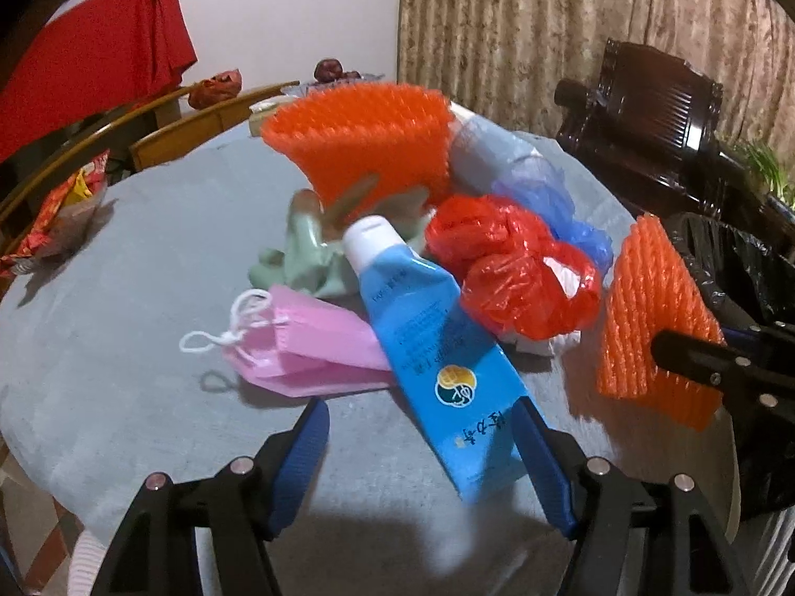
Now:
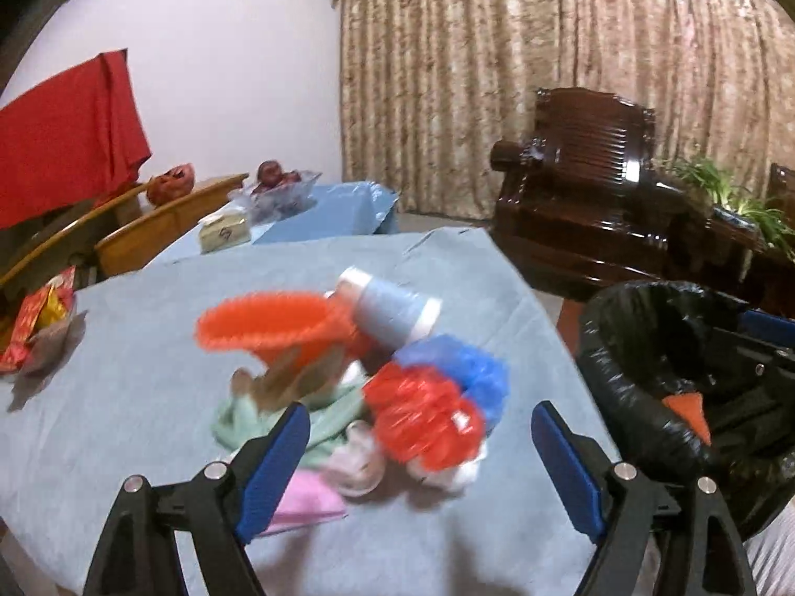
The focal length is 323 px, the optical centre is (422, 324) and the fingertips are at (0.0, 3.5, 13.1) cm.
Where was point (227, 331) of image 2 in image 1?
[306, 125]
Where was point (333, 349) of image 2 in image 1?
[417, 189]
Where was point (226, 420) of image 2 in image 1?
[272, 261]
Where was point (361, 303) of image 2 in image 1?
[462, 137]
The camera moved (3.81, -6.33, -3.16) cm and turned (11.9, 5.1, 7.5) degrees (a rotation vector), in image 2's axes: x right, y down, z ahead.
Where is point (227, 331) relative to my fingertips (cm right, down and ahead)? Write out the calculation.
In image 1: (306, 125)
Lens distortion: too large to triangulate
Depth by eye ~ 16.3 cm
Right of the camera ~ -11.3 cm
Down from the camera ~ 0.4 cm
From the fingertips = (right, down, depth) - fingertips = (-11.3, 0.4, 16.3) - (0.0, 3.5, 13.1) = (-11.3, -3.1, 3.2) cm
Between the fingers? no
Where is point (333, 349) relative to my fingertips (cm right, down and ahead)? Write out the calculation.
In image 1: (417, 189)
Lens distortion: too large to triangulate
Depth by eye ~ 24.2 cm
Right of the camera = (x - centre x) * depth / focal length = (333 - 422) * 24.2 / 323 = -6.7 cm
Down from the camera = (y - centre y) * depth / focal length = (349 - 324) * 24.2 / 323 = 1.9 cm
From the fingertips = (right, down, depth) - fingertips = (-6.7, 1.9, 24.2) - (0.0, 3.5, 13.1) = (-6.7, -1.6, 11.1) cm
Between the fingers? no
